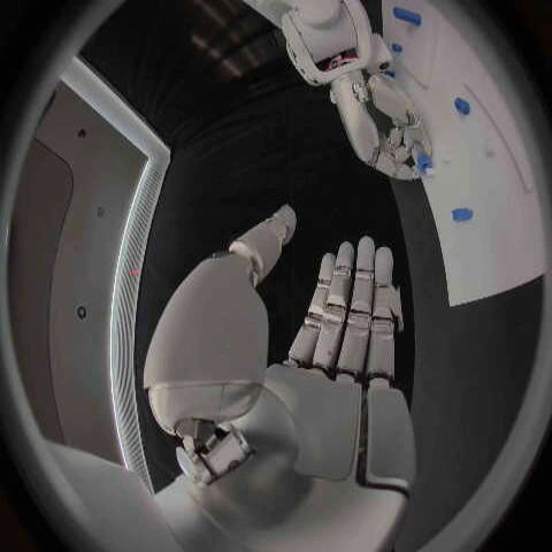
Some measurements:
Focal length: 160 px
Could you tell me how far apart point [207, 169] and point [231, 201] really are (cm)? About 45.5 centimeters
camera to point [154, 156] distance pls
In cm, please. About 128.6 centimeters
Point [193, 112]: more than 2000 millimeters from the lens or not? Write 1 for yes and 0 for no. 0
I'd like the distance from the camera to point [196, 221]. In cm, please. About 94.8 centimeters
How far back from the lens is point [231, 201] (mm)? About 863 millimeters
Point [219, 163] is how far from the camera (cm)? About 100.6 centimeters
